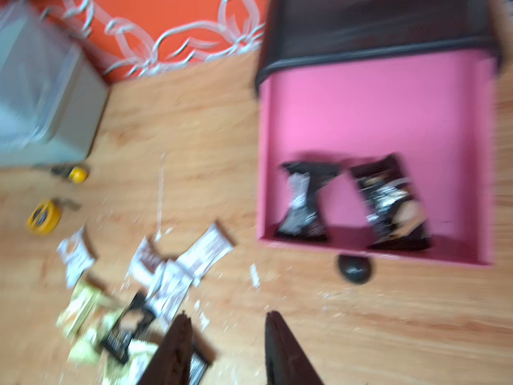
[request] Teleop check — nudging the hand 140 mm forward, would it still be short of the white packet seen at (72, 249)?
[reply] yes
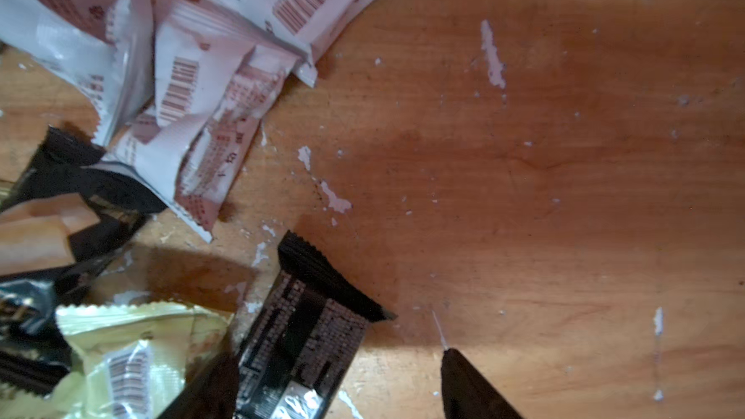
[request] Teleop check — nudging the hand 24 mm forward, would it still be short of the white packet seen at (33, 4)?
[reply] yes
